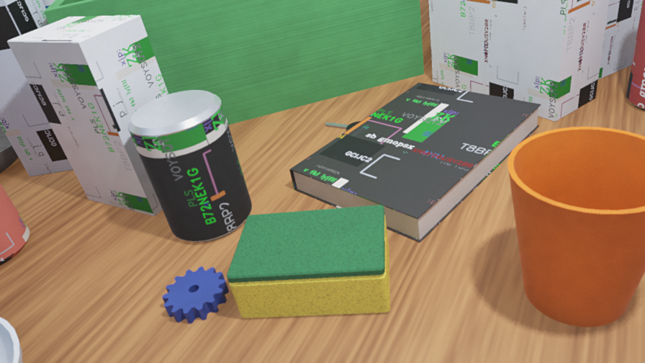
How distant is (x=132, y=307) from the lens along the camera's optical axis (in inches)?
14.70

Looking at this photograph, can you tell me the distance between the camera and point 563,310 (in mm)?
292

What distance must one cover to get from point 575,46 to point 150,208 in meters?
0.419

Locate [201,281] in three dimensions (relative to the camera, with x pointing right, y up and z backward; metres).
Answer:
(-0.088, -0.073, -0.368)

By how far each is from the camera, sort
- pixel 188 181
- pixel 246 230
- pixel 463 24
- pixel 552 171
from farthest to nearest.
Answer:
pixel 463 24
pixel 188 181
pixel 246 230
pixel 552 171

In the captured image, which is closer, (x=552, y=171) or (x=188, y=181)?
(x=552, y=171)

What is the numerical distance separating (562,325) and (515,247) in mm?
72

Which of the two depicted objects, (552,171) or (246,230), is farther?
(246,230)

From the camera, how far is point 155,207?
46.9cm

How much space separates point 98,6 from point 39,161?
0.630 feet

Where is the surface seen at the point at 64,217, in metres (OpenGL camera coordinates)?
(-0.256, -0.035, -0.497)

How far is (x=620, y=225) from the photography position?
23.9 centimetres

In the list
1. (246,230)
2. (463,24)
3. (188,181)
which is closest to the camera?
(246,230)

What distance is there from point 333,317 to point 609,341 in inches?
6.40

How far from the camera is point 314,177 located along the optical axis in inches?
17.18

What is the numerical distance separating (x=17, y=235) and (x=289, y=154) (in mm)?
263

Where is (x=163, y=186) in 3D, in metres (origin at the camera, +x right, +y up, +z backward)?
(-0.125, -0.004, -0.394)

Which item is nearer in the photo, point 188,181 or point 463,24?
point 188,181

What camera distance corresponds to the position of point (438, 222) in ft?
1.291

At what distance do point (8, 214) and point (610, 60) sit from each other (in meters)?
0.620

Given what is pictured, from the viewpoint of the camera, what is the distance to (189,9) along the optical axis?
1.763 feet

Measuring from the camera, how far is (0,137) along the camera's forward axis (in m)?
0.659

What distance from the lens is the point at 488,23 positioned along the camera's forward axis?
50.9cm
